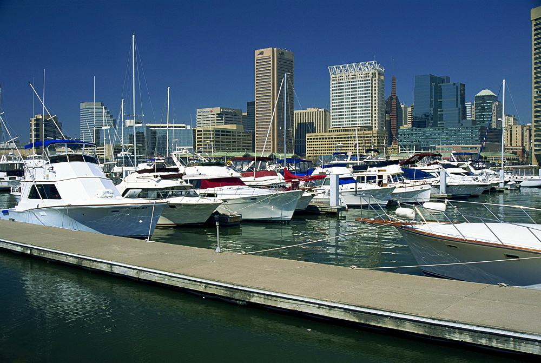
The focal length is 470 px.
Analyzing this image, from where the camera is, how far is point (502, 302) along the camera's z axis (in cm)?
844

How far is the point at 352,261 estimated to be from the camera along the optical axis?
15727 millimetres

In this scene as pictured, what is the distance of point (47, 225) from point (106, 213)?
3.15m

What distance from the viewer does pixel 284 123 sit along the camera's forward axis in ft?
131

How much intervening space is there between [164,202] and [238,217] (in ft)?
20.9

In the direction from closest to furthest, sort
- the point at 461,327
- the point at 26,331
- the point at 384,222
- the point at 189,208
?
the point at 461,327
the point at 26,331
the point at 384,222
the point at 189,208

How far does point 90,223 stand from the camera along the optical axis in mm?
18625

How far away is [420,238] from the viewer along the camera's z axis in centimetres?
1220

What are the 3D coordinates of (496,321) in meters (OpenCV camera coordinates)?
(3.62, 2.25, 7.52)

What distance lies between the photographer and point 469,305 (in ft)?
27.2

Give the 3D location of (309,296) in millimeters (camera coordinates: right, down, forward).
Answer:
(750, 2203, 8969)

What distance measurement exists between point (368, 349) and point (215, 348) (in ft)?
8.81

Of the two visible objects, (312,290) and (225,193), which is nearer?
(312,290)

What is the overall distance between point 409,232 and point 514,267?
273 centimetres

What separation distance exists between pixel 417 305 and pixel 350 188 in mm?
26750

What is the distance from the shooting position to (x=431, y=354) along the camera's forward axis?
783 cm

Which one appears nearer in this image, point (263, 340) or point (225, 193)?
point (263, 340)

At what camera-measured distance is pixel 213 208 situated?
23.9m

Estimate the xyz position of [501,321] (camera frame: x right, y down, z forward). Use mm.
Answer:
(3694, 2243, 7512)

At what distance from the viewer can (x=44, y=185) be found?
2020cm

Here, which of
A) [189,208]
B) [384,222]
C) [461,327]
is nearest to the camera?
[461,327]

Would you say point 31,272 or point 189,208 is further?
point 189,208

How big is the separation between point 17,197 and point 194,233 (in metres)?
8.92
